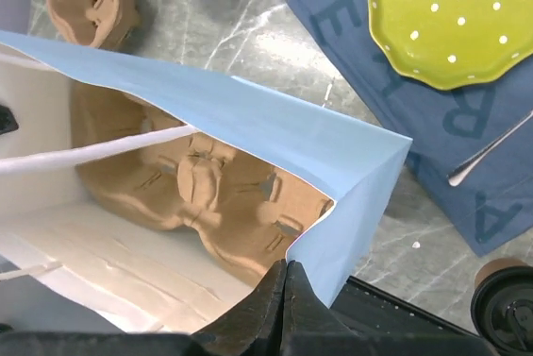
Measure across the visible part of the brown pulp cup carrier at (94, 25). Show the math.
True span ≈ 10.8 cm
Endpoints: (54, 25), (137, 25)
Apparent span = 137 − 54 = 83 px
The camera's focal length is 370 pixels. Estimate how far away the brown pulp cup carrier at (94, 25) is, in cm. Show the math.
Depth = focal length × true span / apparent span = 370 × 10.8 / 83 = 48.1 cm
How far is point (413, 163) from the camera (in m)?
0.436
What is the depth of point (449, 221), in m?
0.440
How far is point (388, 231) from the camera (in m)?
0.464
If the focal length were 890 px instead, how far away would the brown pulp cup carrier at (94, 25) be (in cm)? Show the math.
Depth = focal length × true span / apparent span = 890 × 10.8 / 83 = 115.8 cm
